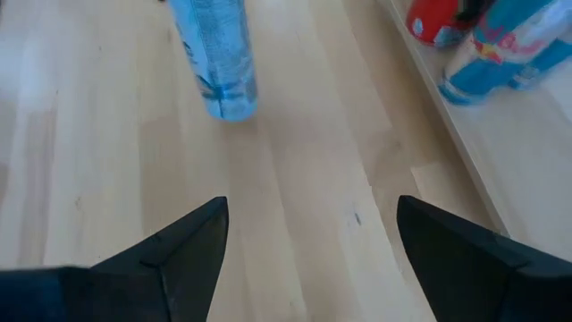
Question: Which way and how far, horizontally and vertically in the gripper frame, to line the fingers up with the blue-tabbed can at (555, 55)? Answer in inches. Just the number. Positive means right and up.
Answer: (8.5, 2.1)

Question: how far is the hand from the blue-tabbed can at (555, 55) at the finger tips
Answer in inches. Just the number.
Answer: 10.8

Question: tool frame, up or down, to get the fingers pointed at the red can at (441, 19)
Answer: up

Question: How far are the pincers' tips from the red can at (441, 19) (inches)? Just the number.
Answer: 10.5

